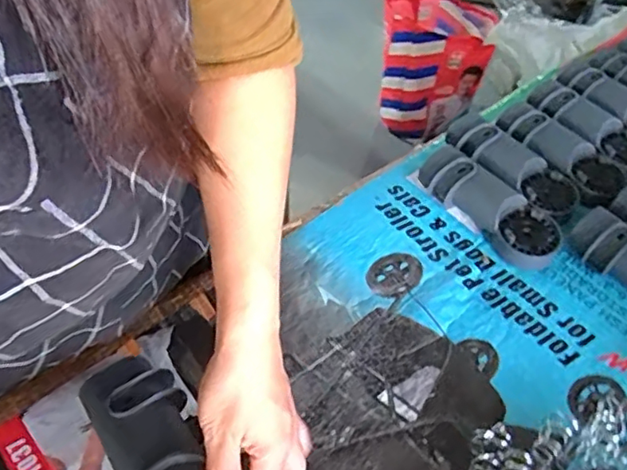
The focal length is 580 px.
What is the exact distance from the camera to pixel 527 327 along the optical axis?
1.725ft

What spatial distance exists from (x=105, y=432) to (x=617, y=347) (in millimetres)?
442

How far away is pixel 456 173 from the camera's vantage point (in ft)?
1.989

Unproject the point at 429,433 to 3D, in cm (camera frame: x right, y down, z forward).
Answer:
(9.5, 16.1, 46.2)

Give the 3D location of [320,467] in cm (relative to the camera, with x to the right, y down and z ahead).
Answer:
(0.6, 18.0, 44.7)

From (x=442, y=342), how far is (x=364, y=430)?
0.109m

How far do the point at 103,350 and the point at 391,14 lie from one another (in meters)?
1.369

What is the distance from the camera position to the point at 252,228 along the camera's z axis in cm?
36.4

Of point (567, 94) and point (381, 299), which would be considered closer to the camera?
point (381, 299)

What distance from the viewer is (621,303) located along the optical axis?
544mm

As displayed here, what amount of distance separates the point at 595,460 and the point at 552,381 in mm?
71

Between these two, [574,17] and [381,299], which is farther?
[574,17]

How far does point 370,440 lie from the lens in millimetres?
458

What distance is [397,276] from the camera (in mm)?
563

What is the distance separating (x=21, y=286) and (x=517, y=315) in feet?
1.417

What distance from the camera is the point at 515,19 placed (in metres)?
1.443

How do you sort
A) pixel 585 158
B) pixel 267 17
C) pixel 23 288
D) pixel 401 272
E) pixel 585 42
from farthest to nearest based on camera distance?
pixel 585 42, pixel 585 158, pixel 401 272, pixel 267 17, pixel 23 288

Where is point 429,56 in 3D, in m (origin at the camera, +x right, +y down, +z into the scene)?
(0.326, -0.503, 1.599)

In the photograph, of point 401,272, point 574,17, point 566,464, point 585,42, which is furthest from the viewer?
point 574,17

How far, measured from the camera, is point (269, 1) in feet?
1.078

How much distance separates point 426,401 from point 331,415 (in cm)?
8.1

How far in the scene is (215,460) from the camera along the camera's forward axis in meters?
0.362

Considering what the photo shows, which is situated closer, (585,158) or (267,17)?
(267,17)
